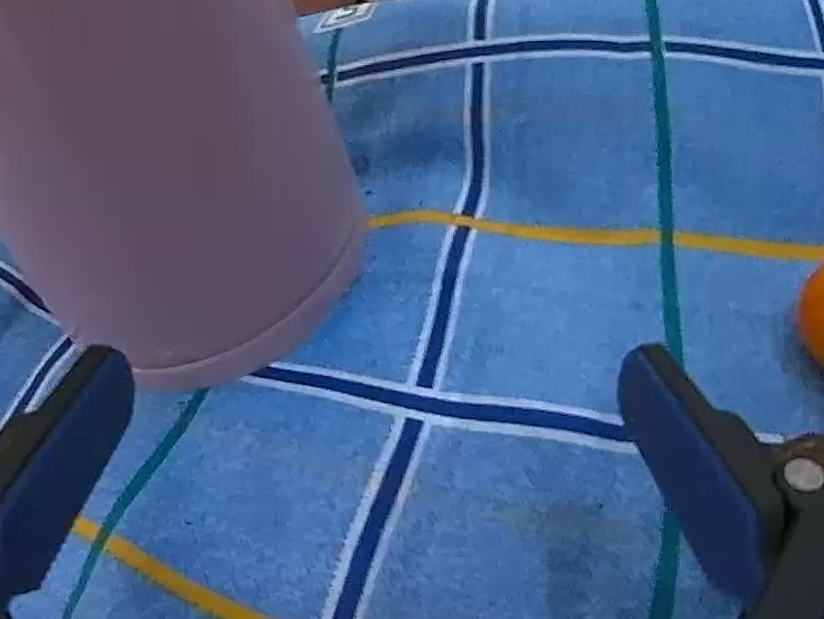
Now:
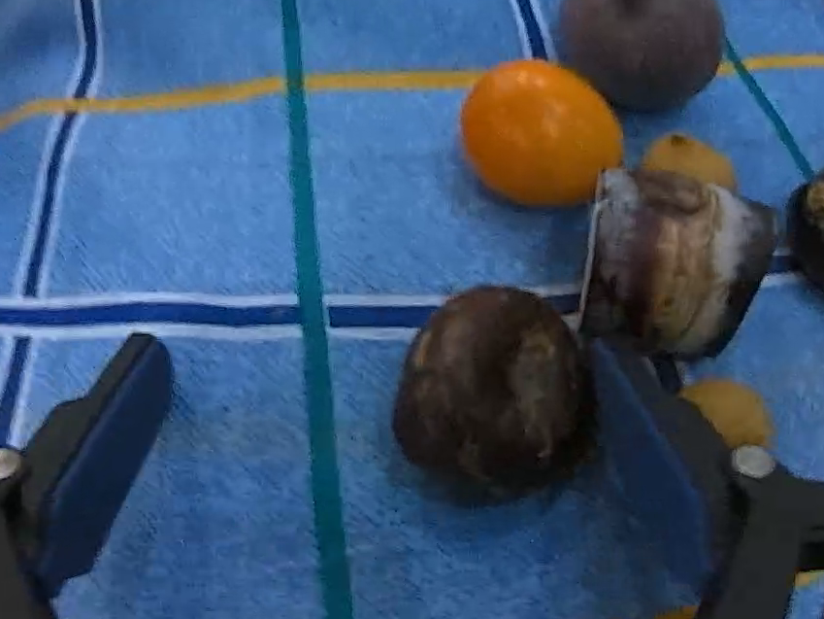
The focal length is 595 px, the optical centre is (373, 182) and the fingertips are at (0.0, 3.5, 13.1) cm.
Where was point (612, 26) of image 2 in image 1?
out of view
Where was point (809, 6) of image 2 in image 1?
out of view
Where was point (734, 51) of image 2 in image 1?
out of view
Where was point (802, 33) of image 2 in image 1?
out of view
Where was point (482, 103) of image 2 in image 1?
[821, 287]
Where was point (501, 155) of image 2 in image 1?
out of view
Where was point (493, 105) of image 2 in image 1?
out of view
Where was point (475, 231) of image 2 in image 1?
[797, 386]
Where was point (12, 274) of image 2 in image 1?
[406, 364]
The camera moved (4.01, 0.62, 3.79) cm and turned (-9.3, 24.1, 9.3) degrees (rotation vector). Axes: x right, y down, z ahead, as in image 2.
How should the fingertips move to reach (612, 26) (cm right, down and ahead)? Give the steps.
Match in image 1: out of view, so can't triangulate
Depth by eye ≈ 15.0 cm
Right of the camera ≈ 6.6 cm
Down from the camera ≈ -4.3 cm
Offset = (right, down, depth) − fingertips = (6.6, -4.3, 15.0) − (0.0, 3.5, 13.1) = (6.6, -7.8, 1.9) cm
If I closed now, would that point be between the fingertips? no
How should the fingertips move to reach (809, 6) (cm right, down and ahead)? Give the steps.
Match in image 1: out of view, so can't triangulate
Depth by eye ≈ 19.8 cm
Right of the camera ≈ 18.9 cm
Down from the camera ≈ -7.6 cm
Offset = (right, down, depth) − fingertips = (18.9, -7.6, 19.8) − (0.0, 3.5, 13.1) = (18.9, -11.1, 6.7) cm
If I closed now, would that point be between the fingertips? no
